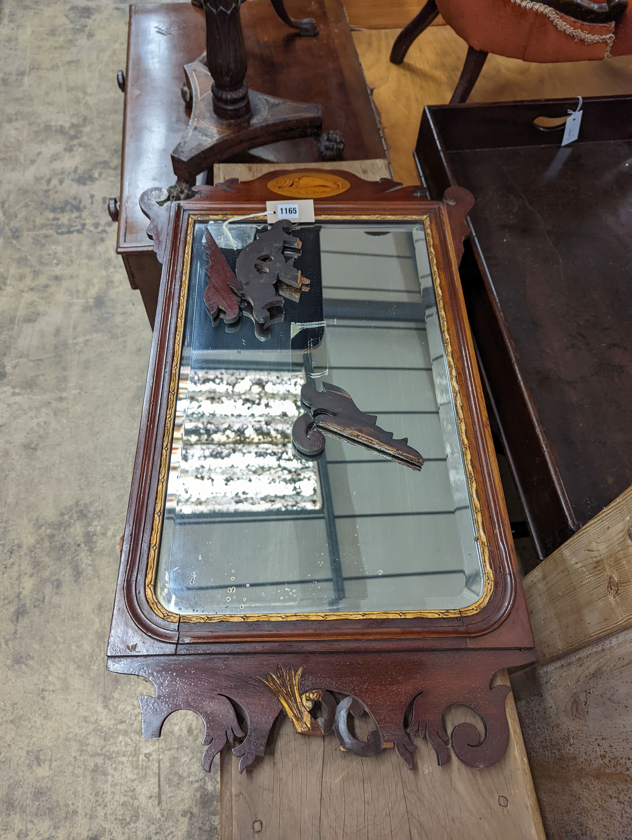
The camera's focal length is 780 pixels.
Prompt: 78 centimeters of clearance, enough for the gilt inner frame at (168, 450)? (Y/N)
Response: Y

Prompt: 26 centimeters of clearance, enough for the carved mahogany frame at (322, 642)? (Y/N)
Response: N

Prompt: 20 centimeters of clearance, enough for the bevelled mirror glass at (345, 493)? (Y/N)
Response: N

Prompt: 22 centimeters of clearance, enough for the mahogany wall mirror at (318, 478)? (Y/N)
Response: N

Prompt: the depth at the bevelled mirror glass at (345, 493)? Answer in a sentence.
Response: The bevelled mirror glass at (345, 493) has a depth from the camera of 1.066 meters.

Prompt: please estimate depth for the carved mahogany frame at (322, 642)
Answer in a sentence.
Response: Along the camera's viewing axis, the carved mahogany frame at (322, 642) is 0.935 meters out.

